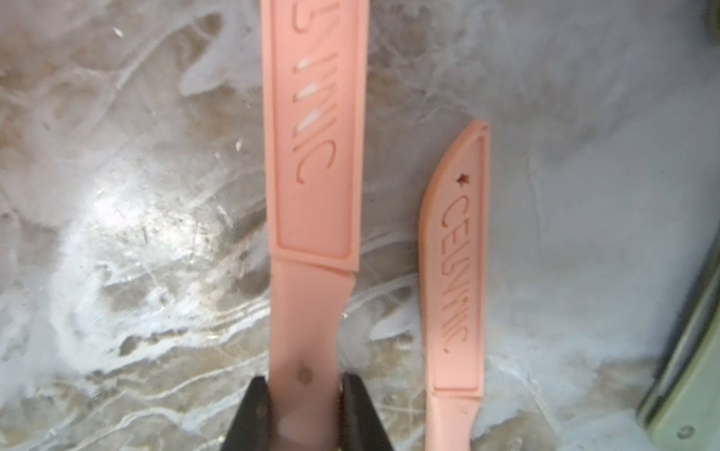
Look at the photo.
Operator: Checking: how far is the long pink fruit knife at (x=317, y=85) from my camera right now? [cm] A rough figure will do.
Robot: 7 cm.
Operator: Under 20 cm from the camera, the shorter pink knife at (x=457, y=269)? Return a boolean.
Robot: True
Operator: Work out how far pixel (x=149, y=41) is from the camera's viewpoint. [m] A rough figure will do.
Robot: 0.08 m.
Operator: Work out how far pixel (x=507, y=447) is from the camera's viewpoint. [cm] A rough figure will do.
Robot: 16 cm.
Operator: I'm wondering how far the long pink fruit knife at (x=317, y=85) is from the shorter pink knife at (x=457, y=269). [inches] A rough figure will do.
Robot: 3 in.
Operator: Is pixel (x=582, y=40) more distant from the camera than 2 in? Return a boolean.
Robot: True
